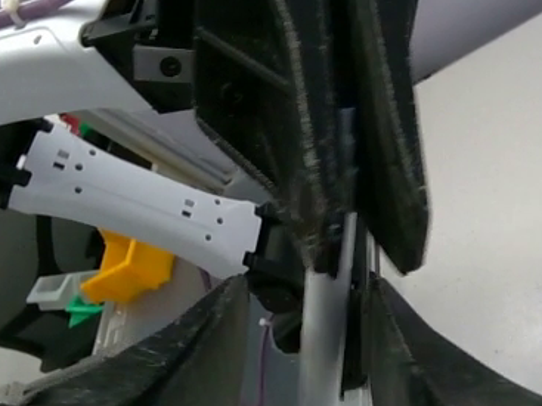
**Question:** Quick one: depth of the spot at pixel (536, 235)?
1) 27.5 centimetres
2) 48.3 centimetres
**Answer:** 2

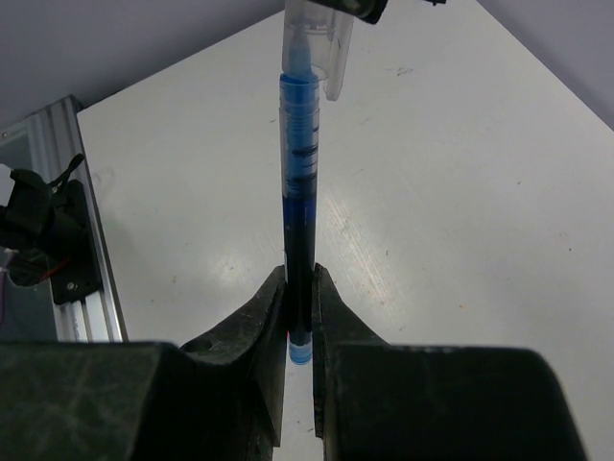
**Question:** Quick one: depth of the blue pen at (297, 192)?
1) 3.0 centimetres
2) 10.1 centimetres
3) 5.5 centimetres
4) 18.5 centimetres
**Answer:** 2

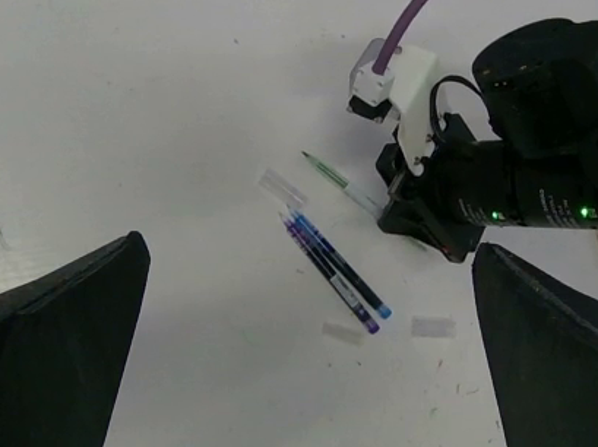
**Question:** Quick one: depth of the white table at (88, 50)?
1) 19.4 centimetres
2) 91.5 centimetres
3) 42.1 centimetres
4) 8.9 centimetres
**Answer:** 3

